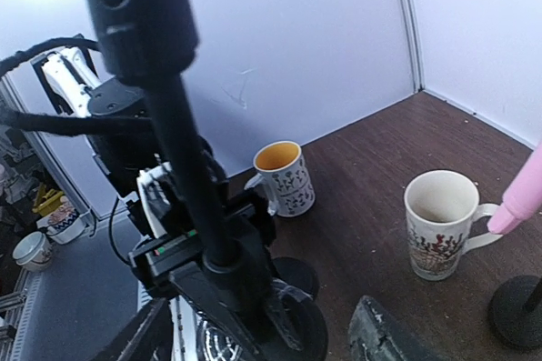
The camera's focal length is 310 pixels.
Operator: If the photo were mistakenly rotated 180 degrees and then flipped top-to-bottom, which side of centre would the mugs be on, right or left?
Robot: Left
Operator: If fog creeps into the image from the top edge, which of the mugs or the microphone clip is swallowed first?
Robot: The microphone clip
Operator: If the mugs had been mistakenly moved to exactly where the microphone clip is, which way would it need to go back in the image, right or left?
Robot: Right
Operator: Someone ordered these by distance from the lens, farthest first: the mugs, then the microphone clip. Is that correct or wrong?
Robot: Correct
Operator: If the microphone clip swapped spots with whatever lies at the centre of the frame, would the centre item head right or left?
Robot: Left
